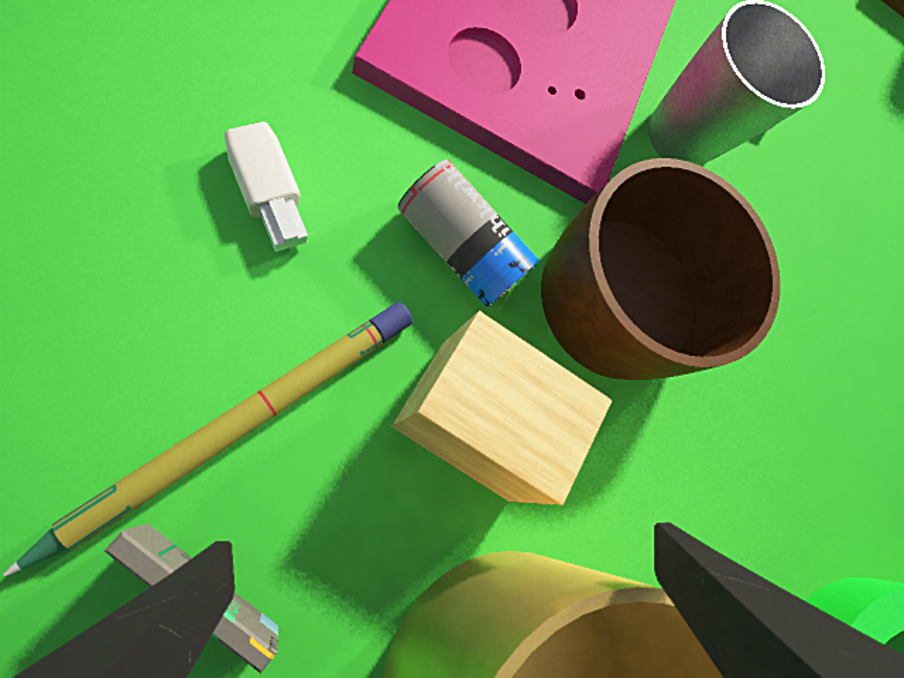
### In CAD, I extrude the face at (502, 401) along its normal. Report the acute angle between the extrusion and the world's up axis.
roughly 0°

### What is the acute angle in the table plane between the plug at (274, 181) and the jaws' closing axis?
roughly 68°

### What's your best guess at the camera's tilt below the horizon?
roughly 69°

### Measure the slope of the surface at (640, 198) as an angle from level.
roughly 86°

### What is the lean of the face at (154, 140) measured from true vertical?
roughly 90°

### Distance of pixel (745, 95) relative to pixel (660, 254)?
roughly 6.5 cm

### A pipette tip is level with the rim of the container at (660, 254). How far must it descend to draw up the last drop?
roughly 3.9 cm

